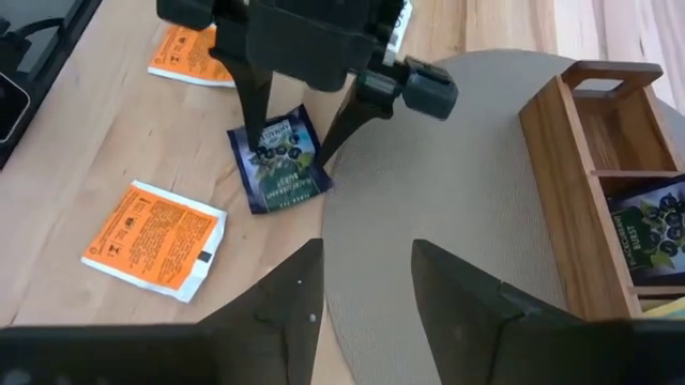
From the camera's view, would pushing the dark Blackcurrant Burst packet at 648,210 on its left side make it slide toward the dark blue tea packet at 284,176? Return JSON. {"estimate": "no"}
Suppose the picture were reflected as in a mirror. Where would the gripper sit relative to the dark blue tea packet at 284,176, right or left? Return JSON. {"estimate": "left"}
